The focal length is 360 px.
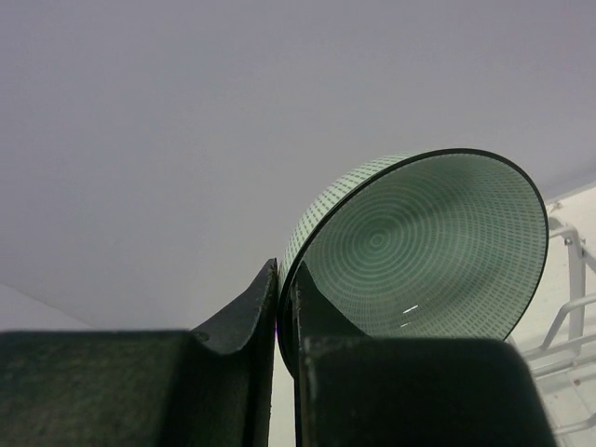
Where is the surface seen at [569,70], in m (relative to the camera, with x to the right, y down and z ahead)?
(0.270, -0.158, 0.364)

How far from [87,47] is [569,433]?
1.819ft

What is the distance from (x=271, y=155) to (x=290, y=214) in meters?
0.093

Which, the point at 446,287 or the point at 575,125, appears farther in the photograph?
the point at 575,125

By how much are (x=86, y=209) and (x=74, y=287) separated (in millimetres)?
166

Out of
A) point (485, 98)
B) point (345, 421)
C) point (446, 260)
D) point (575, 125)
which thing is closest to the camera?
point (345, 421)

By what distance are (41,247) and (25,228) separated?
34 millimetres

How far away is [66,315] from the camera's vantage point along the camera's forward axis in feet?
1.883

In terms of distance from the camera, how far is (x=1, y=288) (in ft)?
1.666

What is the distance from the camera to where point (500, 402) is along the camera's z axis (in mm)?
32

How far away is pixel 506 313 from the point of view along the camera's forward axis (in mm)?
161

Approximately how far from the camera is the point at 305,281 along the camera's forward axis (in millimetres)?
116

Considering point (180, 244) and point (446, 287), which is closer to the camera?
point (446, 287)

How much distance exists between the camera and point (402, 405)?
0.032m

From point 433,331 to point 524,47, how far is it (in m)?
0.316

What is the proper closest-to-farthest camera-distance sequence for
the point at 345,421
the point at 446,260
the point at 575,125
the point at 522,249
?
the point at 345,421 → the point at 522,249 → the point at 446,260 → the point at 575,125

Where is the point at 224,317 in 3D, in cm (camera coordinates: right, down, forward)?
(-2.0, 2.3, 9.1)

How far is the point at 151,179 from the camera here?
411 mm

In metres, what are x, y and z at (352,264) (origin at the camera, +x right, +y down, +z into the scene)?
(0.024, 0.018, 0.179)

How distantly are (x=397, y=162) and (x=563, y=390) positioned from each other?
14.54 inches

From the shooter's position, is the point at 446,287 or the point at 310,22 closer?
the point at 446,287

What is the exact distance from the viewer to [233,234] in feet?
1.592

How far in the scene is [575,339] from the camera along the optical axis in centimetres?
36.8
